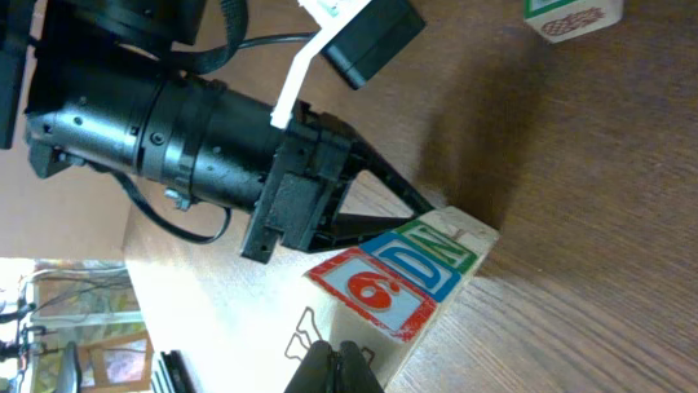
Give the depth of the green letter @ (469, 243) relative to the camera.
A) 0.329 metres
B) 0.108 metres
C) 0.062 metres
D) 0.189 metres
D)
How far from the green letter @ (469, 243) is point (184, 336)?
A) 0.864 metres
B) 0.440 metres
B)
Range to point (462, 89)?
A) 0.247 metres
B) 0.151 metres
A)
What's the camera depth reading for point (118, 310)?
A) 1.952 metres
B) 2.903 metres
A)
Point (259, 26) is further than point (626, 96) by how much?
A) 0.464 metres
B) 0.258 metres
B)
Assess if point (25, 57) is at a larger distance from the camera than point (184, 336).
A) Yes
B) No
B)
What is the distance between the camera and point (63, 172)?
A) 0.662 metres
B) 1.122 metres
A)
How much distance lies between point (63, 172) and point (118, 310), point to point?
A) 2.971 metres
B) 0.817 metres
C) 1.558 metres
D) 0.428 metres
C)
